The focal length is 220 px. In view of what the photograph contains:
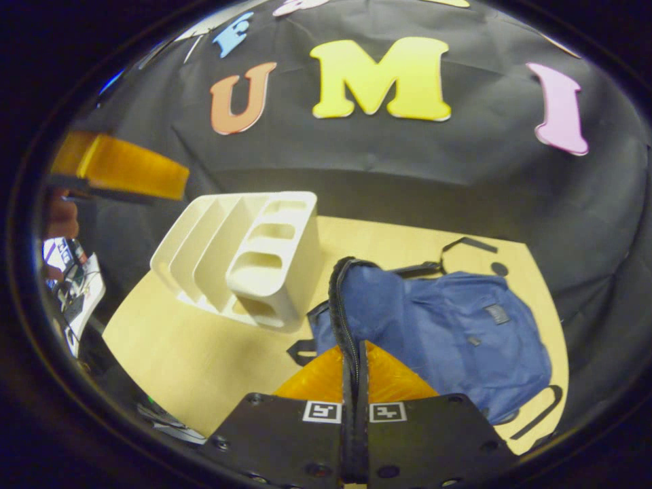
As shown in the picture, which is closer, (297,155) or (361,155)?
(361,155)

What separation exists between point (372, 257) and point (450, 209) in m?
0.279

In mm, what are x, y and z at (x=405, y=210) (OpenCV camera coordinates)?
(237, -120, 638)

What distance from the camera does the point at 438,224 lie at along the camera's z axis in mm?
621

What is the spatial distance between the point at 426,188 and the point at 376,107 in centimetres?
28.8

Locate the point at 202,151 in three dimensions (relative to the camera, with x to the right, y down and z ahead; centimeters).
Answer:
(-53.7, -46.0, 77.0)

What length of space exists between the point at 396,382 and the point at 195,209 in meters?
0.653

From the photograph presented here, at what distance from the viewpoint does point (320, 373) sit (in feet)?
0.310

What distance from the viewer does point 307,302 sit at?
0.455 meters

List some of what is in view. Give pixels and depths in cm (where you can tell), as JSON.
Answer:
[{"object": "bookshelf", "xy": [248, 258], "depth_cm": 38.6}, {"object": "schoolbag", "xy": [459, 339]}]

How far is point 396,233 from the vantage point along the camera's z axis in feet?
2.153

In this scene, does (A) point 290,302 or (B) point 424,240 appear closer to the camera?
(A) point 290,302

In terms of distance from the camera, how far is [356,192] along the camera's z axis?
665 mm

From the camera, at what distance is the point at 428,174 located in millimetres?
524

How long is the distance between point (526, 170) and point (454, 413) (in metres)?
0.632

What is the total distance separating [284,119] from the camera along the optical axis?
0.600 metres

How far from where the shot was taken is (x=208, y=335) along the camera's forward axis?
41.6cm

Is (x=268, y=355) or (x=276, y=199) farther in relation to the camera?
(x=276, y=199)
